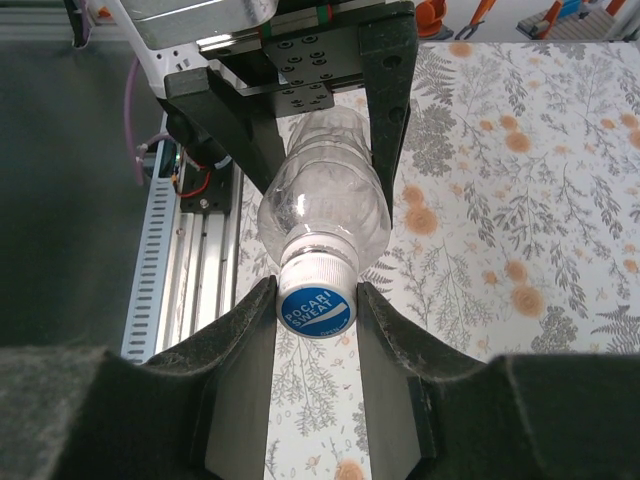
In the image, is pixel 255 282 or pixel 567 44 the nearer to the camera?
pixel 255 282

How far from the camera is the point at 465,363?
0.072 meters

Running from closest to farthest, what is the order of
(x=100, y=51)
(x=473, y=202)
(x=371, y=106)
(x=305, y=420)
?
(x=371, y=106) → (x=305, y=420) → (x=473, y=202) → (x=100, y=51)

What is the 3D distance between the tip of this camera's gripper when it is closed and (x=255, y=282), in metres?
0.378

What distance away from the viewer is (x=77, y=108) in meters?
0.636

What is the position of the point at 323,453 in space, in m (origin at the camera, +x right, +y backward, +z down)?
(0.002, -0.432, 0.238)

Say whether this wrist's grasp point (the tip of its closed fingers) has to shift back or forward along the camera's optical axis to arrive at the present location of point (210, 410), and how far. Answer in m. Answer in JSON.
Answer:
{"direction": "back", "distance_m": 0.090}

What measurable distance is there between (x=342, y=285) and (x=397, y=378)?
6.5cm

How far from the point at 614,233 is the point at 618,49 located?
0.398m

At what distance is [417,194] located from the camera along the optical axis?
22.68 inches

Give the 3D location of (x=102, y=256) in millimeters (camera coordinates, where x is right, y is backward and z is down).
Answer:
(-296, -527, 24)

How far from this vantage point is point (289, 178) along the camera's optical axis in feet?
0.579

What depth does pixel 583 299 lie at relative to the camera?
513 millimetres

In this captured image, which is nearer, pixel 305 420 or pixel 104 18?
pixel 305 420

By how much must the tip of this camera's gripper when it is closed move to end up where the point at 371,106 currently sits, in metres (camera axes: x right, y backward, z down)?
(0.024, -0.029, -0.079)

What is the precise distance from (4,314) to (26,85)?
401 millimetres

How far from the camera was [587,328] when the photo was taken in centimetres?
49.7

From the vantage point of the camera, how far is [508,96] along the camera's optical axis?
663 millimetres

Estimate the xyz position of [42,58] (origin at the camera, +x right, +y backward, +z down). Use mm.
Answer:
(-489, -681, -315)

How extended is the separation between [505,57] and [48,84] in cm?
79.6

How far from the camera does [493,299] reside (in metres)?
0.511

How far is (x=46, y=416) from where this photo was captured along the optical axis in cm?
3.1

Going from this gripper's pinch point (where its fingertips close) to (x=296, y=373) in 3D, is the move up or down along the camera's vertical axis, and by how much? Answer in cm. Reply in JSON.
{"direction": "down", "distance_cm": 14.2}

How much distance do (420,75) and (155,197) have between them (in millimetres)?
482

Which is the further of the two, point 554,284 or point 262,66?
point 554,284

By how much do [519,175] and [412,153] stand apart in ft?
0.540

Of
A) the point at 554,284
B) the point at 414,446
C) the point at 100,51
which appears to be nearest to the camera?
the point at 414,446
